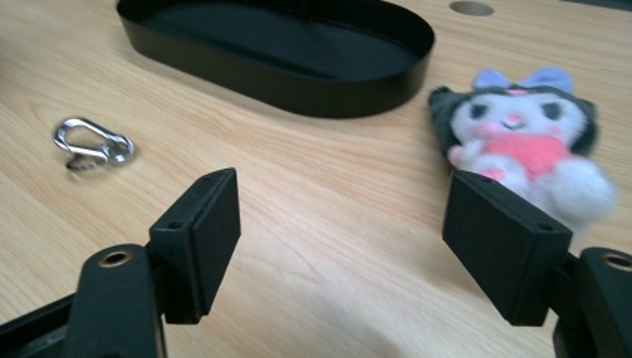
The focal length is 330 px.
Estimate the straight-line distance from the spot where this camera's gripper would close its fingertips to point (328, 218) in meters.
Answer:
0.057

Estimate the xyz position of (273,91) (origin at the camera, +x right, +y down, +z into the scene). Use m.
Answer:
(-0.029, -0.060, 0.224)

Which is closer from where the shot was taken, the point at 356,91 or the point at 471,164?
the point at 471,164

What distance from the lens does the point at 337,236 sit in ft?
0.525

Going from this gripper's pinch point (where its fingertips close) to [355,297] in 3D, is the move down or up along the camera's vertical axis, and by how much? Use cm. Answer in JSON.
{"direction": "down", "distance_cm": 4.4}

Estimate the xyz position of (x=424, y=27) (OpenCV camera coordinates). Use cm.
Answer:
(8.9, -12.4, 26.4)

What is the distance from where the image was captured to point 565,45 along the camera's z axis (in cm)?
30.7

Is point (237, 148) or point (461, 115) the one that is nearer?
point (461, 115)

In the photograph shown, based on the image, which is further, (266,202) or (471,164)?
(266,202)

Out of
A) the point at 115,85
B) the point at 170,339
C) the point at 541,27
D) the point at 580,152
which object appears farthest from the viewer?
the point at 541,27

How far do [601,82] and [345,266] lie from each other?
27.3 centimetres

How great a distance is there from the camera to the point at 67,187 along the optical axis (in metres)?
0.180

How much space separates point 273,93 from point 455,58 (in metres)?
0.172

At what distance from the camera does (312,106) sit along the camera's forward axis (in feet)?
0.717

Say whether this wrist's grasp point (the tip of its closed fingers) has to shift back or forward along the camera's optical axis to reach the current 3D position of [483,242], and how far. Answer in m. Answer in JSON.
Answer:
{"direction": "back", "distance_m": 0.030}

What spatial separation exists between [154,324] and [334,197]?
13.3 centimetres

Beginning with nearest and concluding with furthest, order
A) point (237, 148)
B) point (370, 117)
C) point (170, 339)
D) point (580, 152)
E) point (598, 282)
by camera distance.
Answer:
point (598, 282) < point (170, 339) < point (580, 152) < point (237, 148) < point (370, 117)

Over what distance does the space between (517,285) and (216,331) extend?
0.356 feet

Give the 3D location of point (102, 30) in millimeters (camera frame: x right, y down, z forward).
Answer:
(-214, -149, 323)

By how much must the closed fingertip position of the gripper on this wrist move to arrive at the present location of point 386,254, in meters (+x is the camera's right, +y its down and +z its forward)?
(0.025, 0.029, 0.041)

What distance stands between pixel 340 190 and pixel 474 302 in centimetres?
8.3

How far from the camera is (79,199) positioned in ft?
0.572

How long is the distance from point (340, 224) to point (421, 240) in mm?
40

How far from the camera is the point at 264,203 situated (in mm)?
174

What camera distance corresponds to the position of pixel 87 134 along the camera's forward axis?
8.32 inches

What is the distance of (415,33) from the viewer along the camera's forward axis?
0.277 meters

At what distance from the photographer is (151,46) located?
272 millimetres
